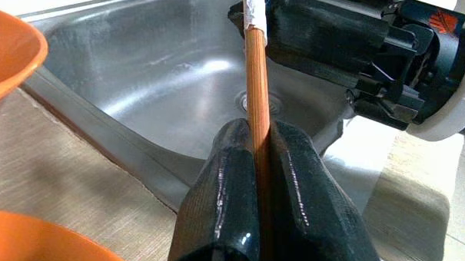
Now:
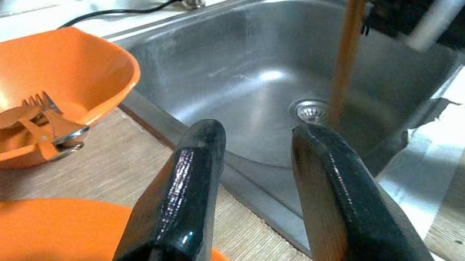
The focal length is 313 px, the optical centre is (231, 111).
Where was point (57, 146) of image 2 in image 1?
out of view
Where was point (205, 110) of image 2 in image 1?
[146, 100]
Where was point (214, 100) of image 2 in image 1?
[155, 90]
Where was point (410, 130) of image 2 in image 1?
[345, 121]
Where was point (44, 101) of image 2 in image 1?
out of view
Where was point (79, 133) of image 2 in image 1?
out of view
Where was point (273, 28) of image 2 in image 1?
[219, 16]
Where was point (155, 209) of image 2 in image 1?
on the gripper
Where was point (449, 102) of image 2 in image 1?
hidden
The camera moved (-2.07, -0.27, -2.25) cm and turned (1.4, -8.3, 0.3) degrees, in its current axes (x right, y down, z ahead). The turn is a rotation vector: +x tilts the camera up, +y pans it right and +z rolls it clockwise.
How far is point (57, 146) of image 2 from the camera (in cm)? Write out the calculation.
Same point in image 1: out of view, so can't triangulate
Depth by eye ≈ 17.5 cm
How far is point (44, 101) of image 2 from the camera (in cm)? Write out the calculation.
Same point in image 1: out of view, so can't triangulate
Depth by eye ≈ 30.3 cm
